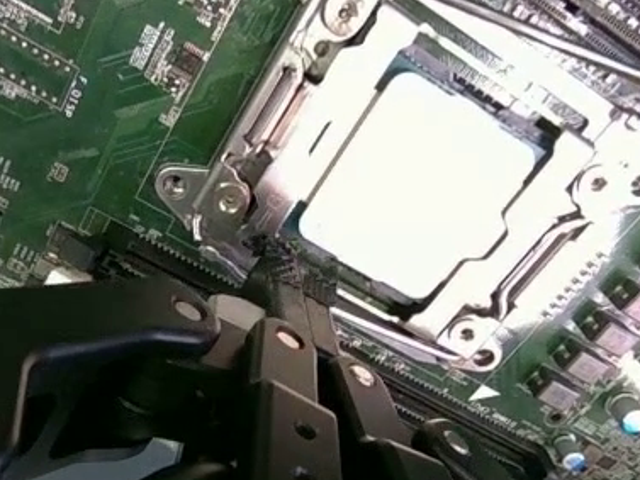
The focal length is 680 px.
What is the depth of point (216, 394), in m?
0.11
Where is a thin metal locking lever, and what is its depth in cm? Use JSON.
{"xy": [554, 43], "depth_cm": 14.0}
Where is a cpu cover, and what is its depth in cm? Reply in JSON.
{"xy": [549, 190], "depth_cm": 15.1}
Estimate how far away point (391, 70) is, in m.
0.14
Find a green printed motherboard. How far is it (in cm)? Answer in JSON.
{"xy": [50, 38], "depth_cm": 14.4}
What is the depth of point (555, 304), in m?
0.17
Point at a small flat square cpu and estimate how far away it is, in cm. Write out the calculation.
Location: (421, 182)
Opposite edges: (367, 273), (476, 109)
Size in the image = sqrt((476 - 367)^2 + (273 - 109)^2) = 197 px
Real size ≈ 4.3 cm
Distance = focal length * real size / size in the image = 680 * 4.3 / 197 = 14.8 cm
